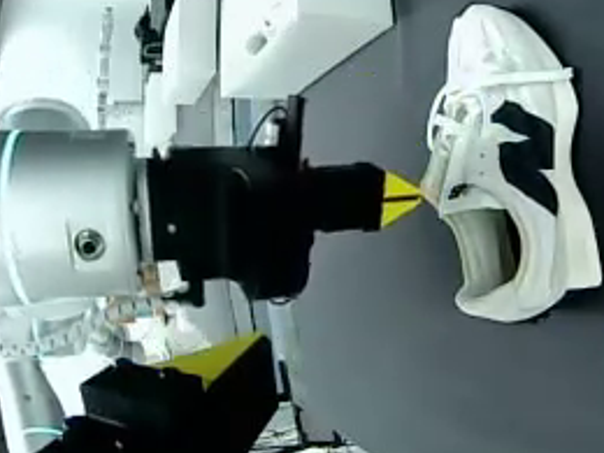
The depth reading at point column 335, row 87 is 766 millimetres.
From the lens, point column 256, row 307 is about 1361 millimetres away.
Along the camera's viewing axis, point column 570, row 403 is 398 millimetres out.
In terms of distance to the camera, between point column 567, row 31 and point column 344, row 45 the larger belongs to point column 344, row 45.
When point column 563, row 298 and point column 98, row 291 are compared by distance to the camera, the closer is point column 98, row 291.
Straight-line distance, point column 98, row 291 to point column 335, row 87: 595 millimetres.
